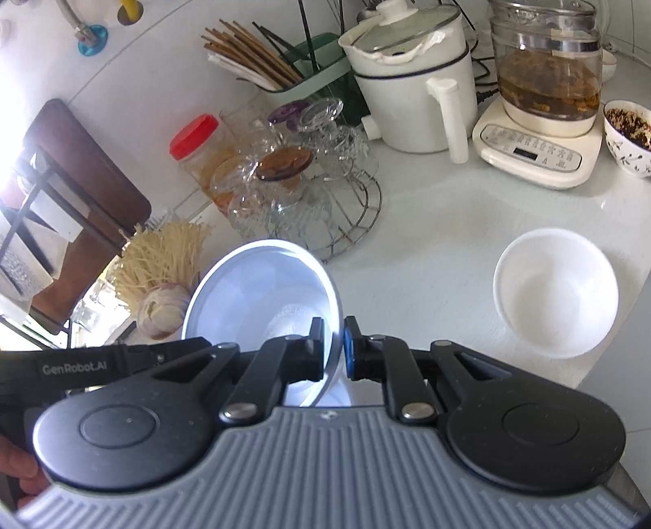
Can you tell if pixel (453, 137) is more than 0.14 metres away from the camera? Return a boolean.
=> true
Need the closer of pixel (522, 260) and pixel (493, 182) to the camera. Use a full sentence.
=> Comparing pixel (522, 260) and pixel (493, 182), the smaller distance from the camera belongs to pixel (522, 260).
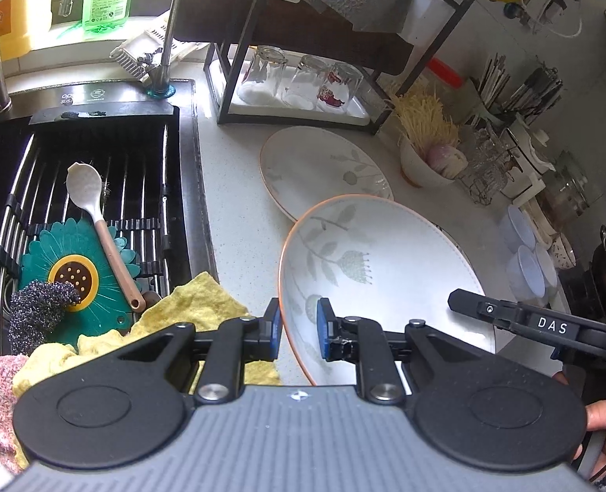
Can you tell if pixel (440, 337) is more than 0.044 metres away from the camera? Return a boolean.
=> true
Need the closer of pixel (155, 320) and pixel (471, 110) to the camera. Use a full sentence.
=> Comparing pixel (155, 320) and pixel (471, 110), the smaller distance from the camera belongs to pixel (155, 320).
